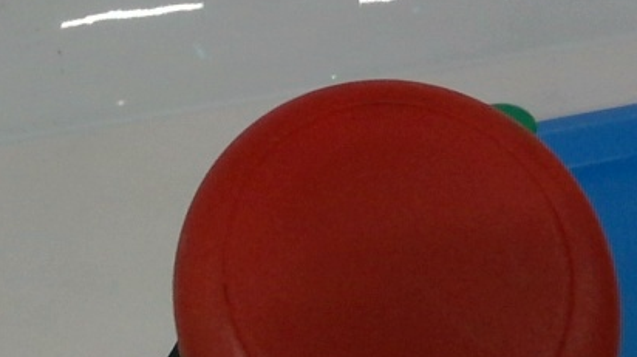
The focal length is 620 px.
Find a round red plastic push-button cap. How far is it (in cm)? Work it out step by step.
Location: (396, 275)
Edges: (177, 265), (611, 265)
Apparent size = 611 - 177 = 434 px
Actual size ≈ 4.6 cm
Distance = focal length * actual size / apparent size = 620 * 4.6 / 434 = 6.6 cm
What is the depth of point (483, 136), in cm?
6.6
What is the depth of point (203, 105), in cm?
56.7
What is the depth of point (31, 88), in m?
0.550
